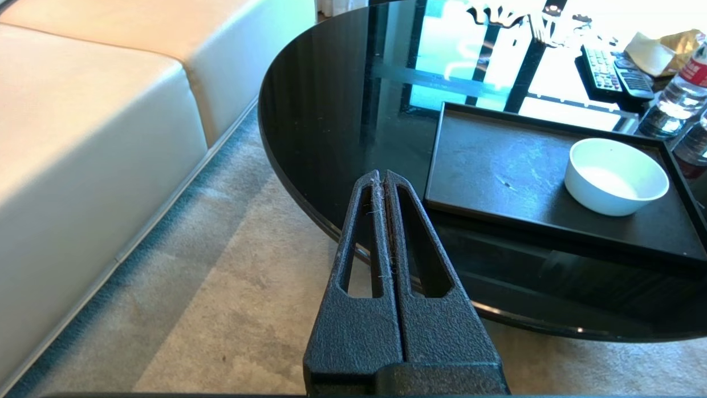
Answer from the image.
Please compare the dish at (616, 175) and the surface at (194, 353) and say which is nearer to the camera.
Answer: The dish at (616, 175).
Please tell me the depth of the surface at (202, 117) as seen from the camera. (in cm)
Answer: 95.4 centimeters.
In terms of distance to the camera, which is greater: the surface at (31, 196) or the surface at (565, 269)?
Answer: The surface at (31, 196).
